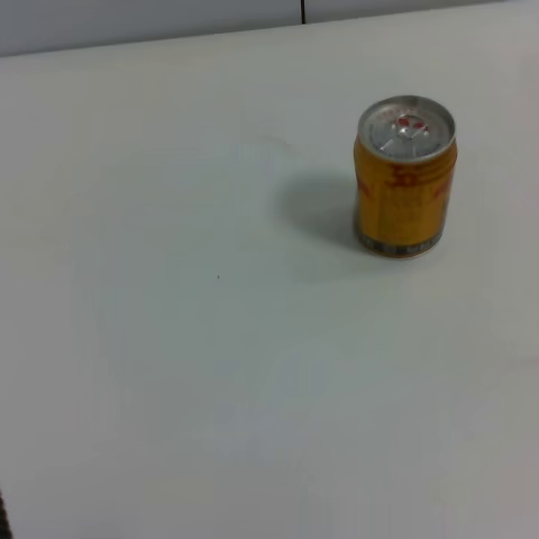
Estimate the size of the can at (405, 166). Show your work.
True size: about 10.5 cm
Opposite edges: (405, 96), (405, 256)
Size in pixels = 256 - 96 = 160 px
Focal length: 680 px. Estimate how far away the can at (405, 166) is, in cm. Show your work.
Depth = focal length * true size / size in pixels = 680 * 10.5 / 160 = 44.6 cm
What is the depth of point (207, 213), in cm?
50.2
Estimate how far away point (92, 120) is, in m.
0.575
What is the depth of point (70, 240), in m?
0.490
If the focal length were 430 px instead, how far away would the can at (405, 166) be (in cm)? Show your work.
Depth = focal length * true size / size in pixels = 430 * 10.5 / 160 = 28.2 cm
